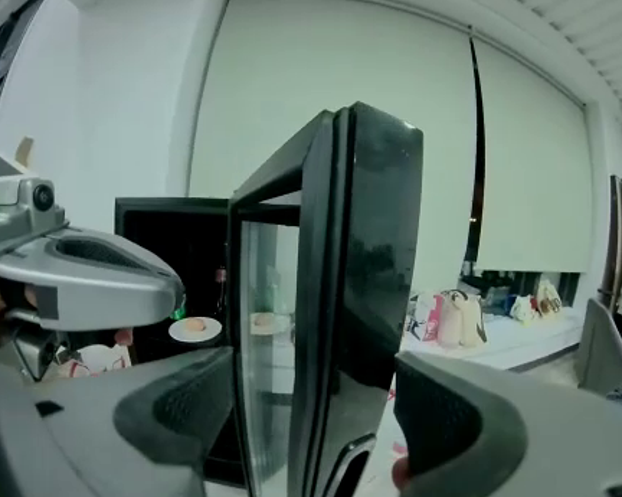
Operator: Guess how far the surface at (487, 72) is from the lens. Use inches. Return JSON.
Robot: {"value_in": 40.4}
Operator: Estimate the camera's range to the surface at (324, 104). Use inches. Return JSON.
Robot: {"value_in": 41.1}
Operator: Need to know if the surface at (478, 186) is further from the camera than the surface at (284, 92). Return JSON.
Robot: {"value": true}
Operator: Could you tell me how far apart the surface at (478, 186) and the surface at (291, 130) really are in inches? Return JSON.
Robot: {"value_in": 48.1}
